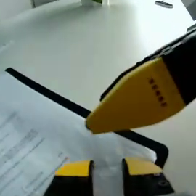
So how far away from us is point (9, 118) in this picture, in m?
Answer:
0.171 m
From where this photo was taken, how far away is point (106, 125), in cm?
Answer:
6.8 cm
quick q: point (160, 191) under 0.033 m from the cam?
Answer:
No
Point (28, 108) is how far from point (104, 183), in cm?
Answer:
13.0 cm
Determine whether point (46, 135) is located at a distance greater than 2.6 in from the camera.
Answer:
Yes
